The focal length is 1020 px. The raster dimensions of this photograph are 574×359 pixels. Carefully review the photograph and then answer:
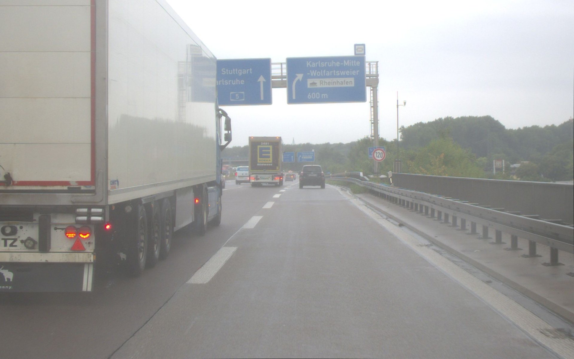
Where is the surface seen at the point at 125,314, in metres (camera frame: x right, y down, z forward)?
(-1.55, 1.34, 9.94)

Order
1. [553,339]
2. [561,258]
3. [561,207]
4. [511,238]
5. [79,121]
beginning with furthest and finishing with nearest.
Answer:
1. [511,238]
2. [561,207]
3. [561,258]
4. [79,121]
5. [553,339]

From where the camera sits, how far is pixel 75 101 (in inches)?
385

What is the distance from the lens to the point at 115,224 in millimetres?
9907

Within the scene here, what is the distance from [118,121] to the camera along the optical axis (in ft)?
32.3

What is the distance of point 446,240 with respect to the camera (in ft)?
63.9

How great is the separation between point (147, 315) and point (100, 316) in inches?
20.8

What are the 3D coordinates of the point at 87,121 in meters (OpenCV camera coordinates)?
(-1.89, -0.52, 9.76)

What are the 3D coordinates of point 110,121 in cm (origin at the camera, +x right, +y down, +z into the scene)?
(-167, -52, 985)

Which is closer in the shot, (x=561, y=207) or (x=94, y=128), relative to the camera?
(x=94, y=128)

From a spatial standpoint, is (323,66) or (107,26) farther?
(323,66)

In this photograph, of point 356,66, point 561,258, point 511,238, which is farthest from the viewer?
point 356,66

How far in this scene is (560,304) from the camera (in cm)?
1062

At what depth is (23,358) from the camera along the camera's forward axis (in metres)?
8.10

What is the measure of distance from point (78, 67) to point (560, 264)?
24.2ft

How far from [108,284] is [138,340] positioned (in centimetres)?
61

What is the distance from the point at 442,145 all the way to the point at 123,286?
160ft

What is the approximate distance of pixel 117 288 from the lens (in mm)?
9833

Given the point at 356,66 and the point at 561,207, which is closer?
the point at 561,207

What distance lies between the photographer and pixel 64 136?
9839 millimetres

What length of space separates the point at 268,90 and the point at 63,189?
68233 millimetres

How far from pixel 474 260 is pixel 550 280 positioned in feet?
10.5

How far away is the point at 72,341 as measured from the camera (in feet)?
25.8
